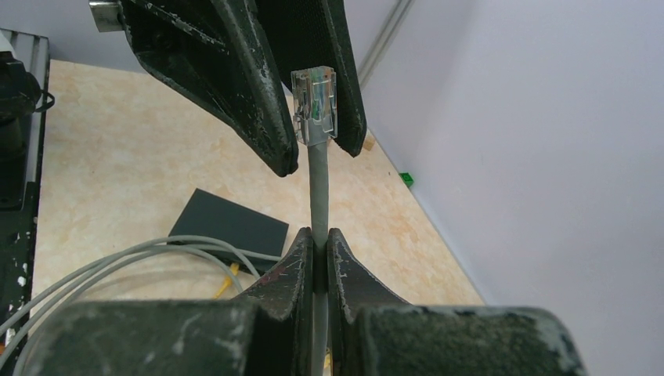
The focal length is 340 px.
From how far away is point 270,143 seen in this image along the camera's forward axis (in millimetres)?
95

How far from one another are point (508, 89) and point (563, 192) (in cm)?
22.6

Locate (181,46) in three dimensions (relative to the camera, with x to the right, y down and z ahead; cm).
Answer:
(-5.2, -5.0, 11.6)

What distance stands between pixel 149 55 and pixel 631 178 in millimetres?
671

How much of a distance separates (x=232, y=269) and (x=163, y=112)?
35.9 centimetres

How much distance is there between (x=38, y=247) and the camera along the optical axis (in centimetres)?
40.0

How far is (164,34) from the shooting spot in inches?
4.65

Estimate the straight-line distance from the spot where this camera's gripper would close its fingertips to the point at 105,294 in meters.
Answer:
0.379

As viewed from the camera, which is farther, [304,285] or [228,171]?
[228,171]

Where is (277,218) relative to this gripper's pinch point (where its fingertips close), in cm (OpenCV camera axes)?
(-9.2, 3.0, 44.5)

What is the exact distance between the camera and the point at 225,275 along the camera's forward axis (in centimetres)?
47.8

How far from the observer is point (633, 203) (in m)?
0.523

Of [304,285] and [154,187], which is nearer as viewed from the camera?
[304,285]

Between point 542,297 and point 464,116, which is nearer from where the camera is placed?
point 542,297

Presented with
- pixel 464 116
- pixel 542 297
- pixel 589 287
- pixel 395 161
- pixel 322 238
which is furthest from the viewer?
pixel 395 161

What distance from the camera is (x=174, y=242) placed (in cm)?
46.9

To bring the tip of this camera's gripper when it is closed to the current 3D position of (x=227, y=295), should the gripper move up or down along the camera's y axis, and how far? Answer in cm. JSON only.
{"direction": "down", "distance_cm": 12.4}

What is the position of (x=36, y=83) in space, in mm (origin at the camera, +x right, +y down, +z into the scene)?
(-354, -128, 401)

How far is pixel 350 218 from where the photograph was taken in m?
0.678

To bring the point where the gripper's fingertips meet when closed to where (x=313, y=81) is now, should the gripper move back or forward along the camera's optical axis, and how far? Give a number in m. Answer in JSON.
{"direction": "back", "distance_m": 0.050}

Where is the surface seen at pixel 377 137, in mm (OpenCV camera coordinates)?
(131, -152, 976)

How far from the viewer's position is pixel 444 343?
0.103 ft

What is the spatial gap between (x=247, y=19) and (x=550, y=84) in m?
0.689

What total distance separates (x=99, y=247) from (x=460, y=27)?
802 millimetres

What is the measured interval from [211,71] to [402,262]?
60.7cm

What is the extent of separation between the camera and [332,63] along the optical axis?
105 millimetres

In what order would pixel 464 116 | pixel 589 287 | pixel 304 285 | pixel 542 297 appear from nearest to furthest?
1. pixel 304 285
2. pixel 589 287
3. pixel 542 297
4. pixel 464 116
